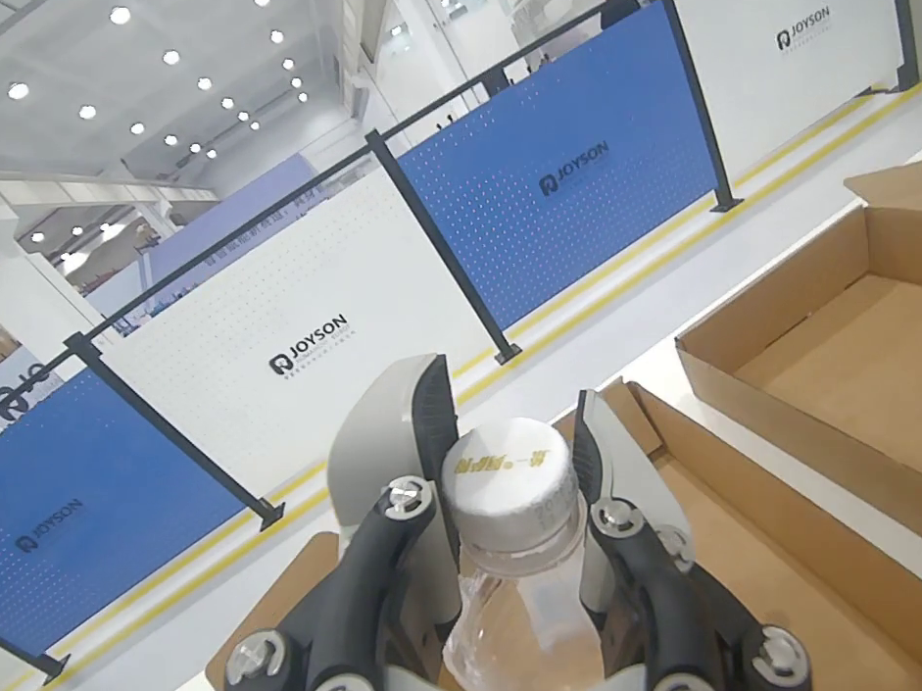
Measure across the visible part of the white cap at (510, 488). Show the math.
Real size ≈ 3.5 cm
Opposite edges: (496, 422), (525, 552)
Size in the image = √((525 − 496)² + (552 − 422)²) = 133 px
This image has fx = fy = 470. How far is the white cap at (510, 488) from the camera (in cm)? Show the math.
Depth = focal length × real size ÷ size in the image = 470 × 3.5 ÷ 133 = 12.4 cm
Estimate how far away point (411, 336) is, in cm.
227.5
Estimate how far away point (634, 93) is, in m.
2.119
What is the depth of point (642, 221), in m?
2.420
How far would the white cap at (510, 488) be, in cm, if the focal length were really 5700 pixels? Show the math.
Depth = focal length × real size ÷ size in the image = 5700 × 3.5 ÷ 133 = 150.0 cm
